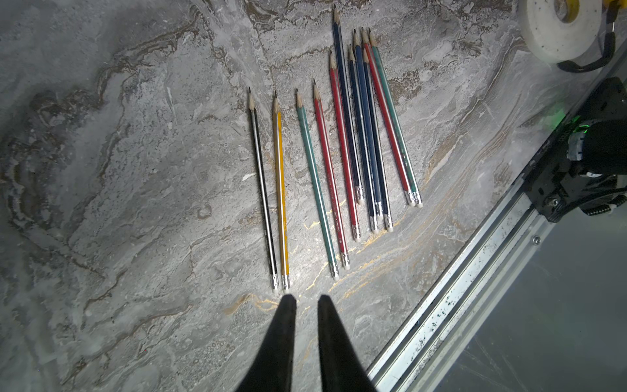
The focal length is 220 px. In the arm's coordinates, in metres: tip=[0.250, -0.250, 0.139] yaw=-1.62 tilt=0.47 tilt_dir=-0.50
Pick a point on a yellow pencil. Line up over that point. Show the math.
Yellow pencil: at (277, 129)
Where the gripper would land: (281, 234)
Offset right in the image ≈ -0.003 m
Offset up in the image ≈ 0.095 m
Image right, in the arm's axes = (cos(yaw), sin(yaw)) = (cos(-1.62), sin(-1.62)) = (-0.049, -0.999)
Image up, in the arm's axes = (-sin(yaw), cos(yaw)) = (0.999, -0.049)
Move = offset right · image right + offset up · image up = -0.003 · (-0.049, -0.999) + 0.095 · (0.999, -0.049) = (0.095, -0.002) m
Goal = tip + move = (0.250, -0.250) + (0.095, -0.002) = (0.345, -0.252) m
Distance to move = √(0.095² + (-0.002)²) = 0.095 m
Already lined up (within 0.02 m)? 0.095 ≥ 0.02, so no
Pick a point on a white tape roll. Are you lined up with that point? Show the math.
White tape roll: at (558, 40)
Where the gripper would land: (281, 234)
Offset right in the image ≈ 0.341 m
Offset up in the image ≈ 0.207 m
Image right, in the arm's axes = (cos(yaw), sin(yaw)) = (cos(-1.62), sin(-1.62)) = (-0.049, -0.999)
Image up, in the arm's axes = (-sin(yaw), cos(yaw)) = (0.999, -0.049)
Move = offset right · image right + offset up · image up = 0.341 · (-0.049, -0.999) + 0.207 · (0.999, -0.049) = (0.190, -0.351) m
Goal = tip + move = (0.250, -0.250) + (0.190, -0.351) = (0.440, -0.601) m
Distance to move = √(0.190² + (-0.351)²) = 0.399 m
Lined up (within 0.02 m)? 0.399 ≥ 0.02, so no
